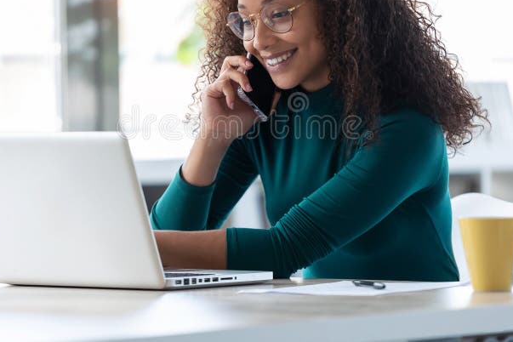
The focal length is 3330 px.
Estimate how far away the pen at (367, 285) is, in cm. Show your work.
Opposite edges: (351, 282), (386, 287)
True size parallel to the image plane: about 5.0 cm
Size in the image = sqrt((386 - 351)^2 + (287 - 282)^2) = 35 px
Depth = focal length * true size / size in the image = 3330 * 5.0 / 35 = 475.7 cm
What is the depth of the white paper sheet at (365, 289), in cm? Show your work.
Opposite edges: (246, 288), (444, 288)
True size parallel to the image plane: about 28.6 cm
Size in the image = 444 - 246 = 198 px
Depth = focal length * true size / size in the image = 3330 * 28.6 / 198 = 481.0 cm
